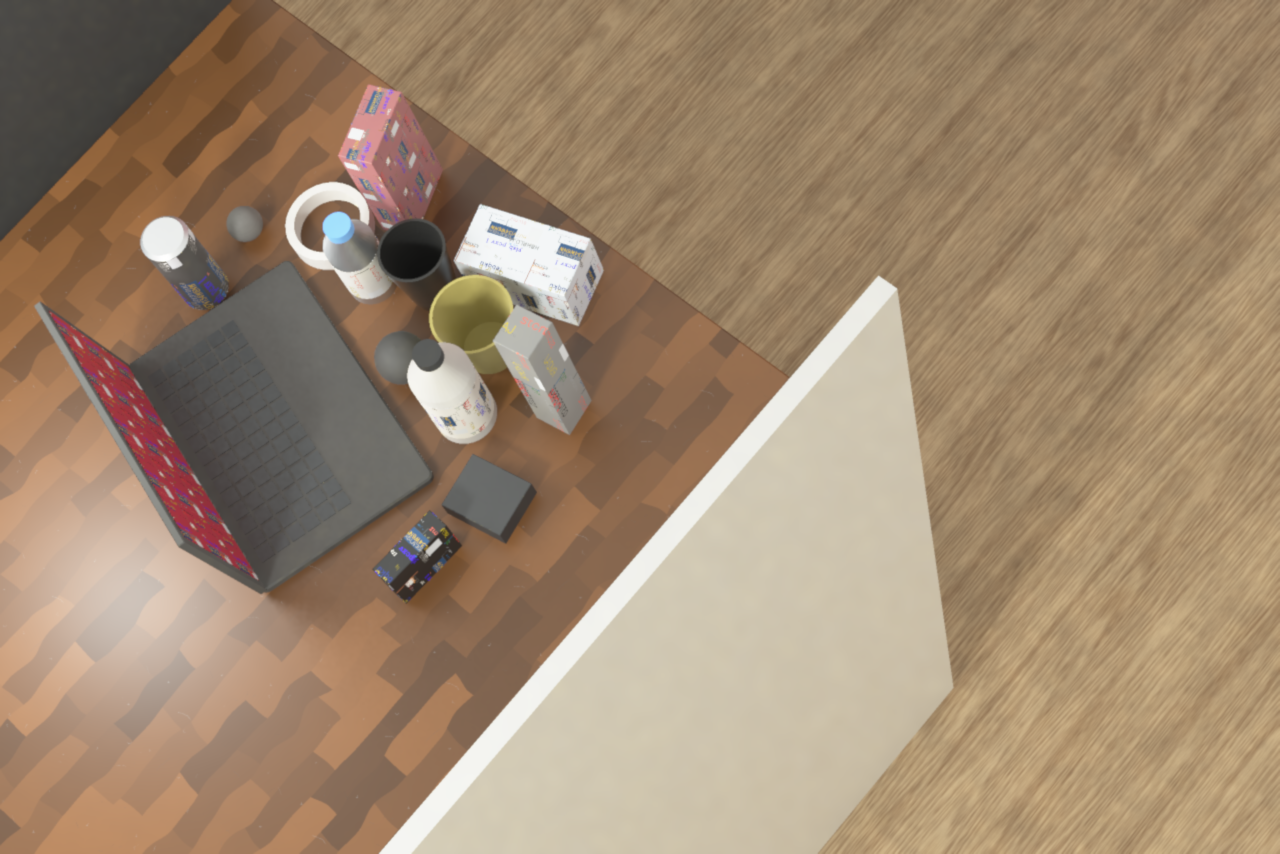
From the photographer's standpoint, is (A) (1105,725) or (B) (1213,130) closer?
(A) (1105,725)

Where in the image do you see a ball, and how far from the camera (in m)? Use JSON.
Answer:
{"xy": [395, 356], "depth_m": 2.311}

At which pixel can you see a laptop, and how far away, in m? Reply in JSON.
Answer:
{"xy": [252, 430], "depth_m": 2.355}

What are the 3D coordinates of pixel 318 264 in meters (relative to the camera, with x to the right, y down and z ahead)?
(-0.352, -0.178, 2.416)

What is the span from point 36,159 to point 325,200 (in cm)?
36.8

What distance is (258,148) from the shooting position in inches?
98.30

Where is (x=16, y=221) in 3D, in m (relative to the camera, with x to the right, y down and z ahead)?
(-0.733, -0.241, 2.592)

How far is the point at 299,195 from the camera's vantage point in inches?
97.07

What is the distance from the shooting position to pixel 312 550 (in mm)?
2294

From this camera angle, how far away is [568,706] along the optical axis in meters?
1.828

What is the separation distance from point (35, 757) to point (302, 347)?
51.1cm

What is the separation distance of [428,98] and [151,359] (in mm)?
1257

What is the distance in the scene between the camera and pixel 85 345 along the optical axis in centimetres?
228.1

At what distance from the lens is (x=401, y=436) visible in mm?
2324

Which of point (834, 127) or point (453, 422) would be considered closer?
point (453, 422)

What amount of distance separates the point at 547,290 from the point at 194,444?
0.420 metres

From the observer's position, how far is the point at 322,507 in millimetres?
2309

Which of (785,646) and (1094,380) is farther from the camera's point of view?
(1094,380)

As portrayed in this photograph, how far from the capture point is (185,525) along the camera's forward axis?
2.153 metres
